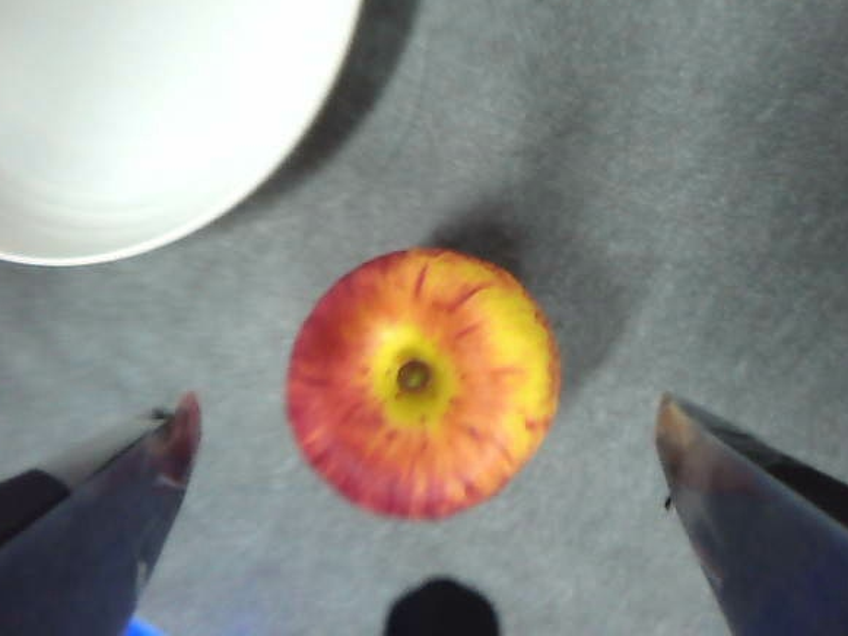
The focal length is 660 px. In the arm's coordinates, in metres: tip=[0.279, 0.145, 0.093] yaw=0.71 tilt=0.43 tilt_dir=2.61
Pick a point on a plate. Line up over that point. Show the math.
Plate: pixel (142, 83)
Where the gripper would land: (442, 398)
Gap right in the picture ≈ -0.114 m
Gap up in the picture ≈ 0.097 m
Picture right, in the arm's axes = (cos(yaw), sin(yaw)) = (cos(0.71), sin(0.71)) = (0.758, 0.652)
Picture up, in the arm's axes = (-sin(yaw), cos(yaw)) = (-0.652, 0.758)
Move = gap right * picture right + gap up * picture up = -0.114 * (0.758, 0.652) + 0.097 * (-0.652, 0.758) = (-0.150, -0.001) m
New position = tip + move = (0.279, 0.145) + (-0.150, -0.001) = (0.129, 0.144) m
Distance to move = sqrt((-0.150)^2 + (-0.001)^2) = 0.150 m
Already lined up (within 0.02 m)? 0.150 >= 0.02, so no
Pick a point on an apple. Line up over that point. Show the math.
Apple: pixel (421, 381)
Where the gripper would land: (442, 398)
Gap right in the picture ≈ -0.006 m
Gap up in the picture ≈ 0.004 m
Picture right, in the arm's axes = (cos(yaw), sin(yaw)) = (cos(0.71), sin(0.71)) = (0.758, 0.652)
Picture up, in the arm's axes = (-sin(yaw), cos(yaw)) = (-0.652, 0.758)
Move = gap right * picture right + gap up * picture up = -0.006 * (0.758, 0.652) + 0.004 * (-0.652, 0.758) = (-0.007, -0.001) m
New position = tip + move = (0.279, 0.145) + (-0.007, -0.001) = (0.272, 0.144) m
Distance to move = sqrt((-0.007)^2 + (-0.001)^2) = 0.007 m
Already lined up (within 0.02 m)? 0.007 < 0.02, so yes
